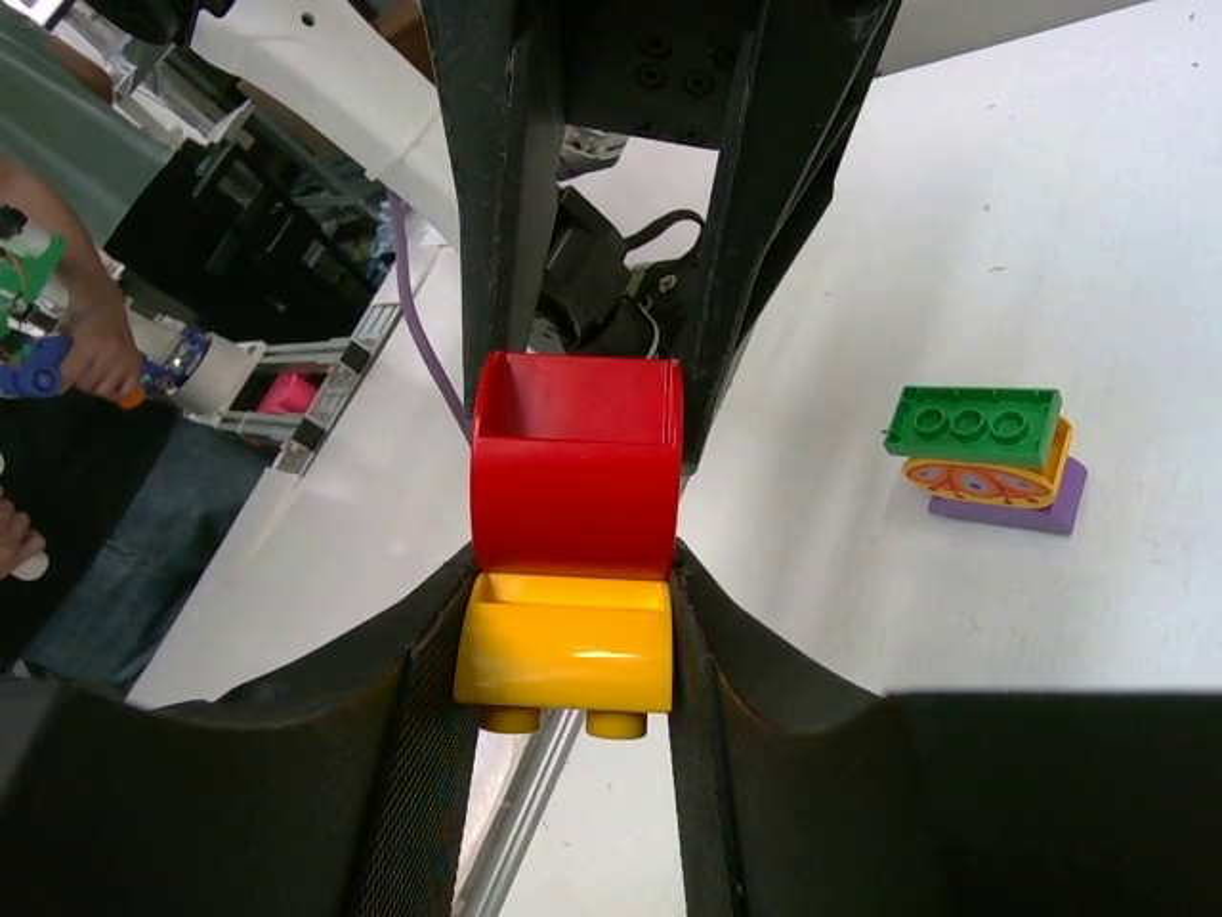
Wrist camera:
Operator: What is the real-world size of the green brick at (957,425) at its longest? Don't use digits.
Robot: seven centimetres
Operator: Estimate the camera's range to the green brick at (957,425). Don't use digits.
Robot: thirty-two centimetres
